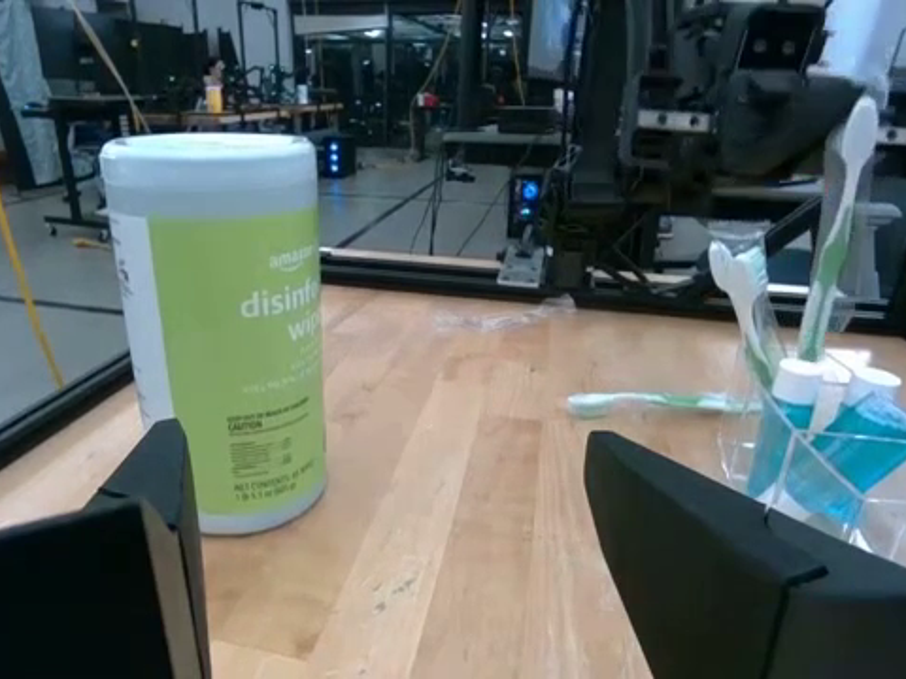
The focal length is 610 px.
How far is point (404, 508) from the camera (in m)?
0.377
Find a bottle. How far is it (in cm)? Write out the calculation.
Position in the image: (799, 378)
Edges: (765, 490), (803, 360)
Size in the image = sqrt((803 - 765)^2 + (490 - 360)^2) = 135 px
Physical size ≈ 7.9 cm
Distance from the camera = focal length * physical size / size in the image = 610 * 7.9 / 135 = 35.7 cm
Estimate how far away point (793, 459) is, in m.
0.327
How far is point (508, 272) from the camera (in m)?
0.772
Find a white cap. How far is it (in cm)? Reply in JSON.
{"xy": [874, 380], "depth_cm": 33.3}
